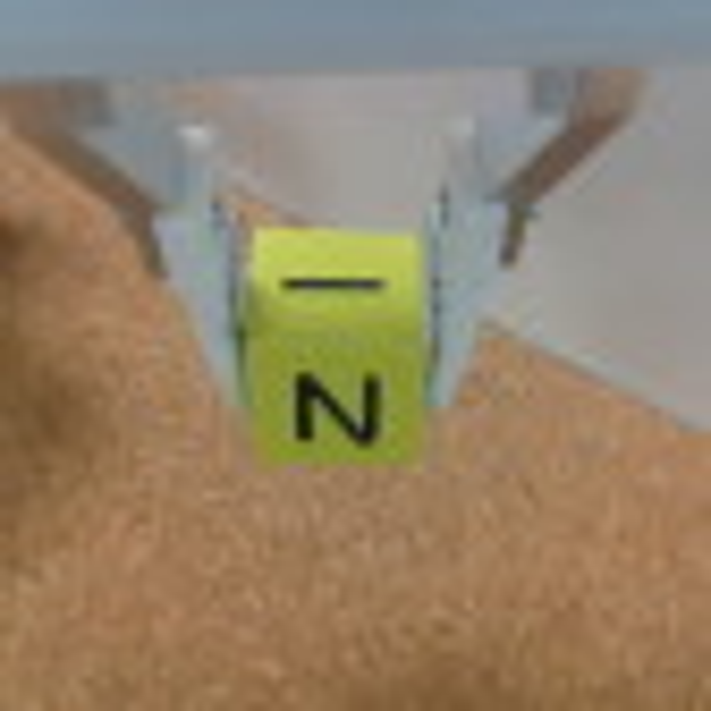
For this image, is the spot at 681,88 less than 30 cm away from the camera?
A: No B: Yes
A: No
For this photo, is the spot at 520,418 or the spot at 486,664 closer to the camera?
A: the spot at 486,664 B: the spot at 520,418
A: the spot at 486,664
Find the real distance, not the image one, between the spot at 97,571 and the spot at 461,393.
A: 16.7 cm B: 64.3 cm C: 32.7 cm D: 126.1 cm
A: 16.7 cm
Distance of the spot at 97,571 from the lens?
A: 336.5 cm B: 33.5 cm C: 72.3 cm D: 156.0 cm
B: 33.5 cm
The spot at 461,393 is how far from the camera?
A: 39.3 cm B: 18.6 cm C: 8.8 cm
A: 39.3 cm
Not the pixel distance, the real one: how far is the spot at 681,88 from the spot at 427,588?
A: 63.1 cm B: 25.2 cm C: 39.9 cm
B: 25.2 cm
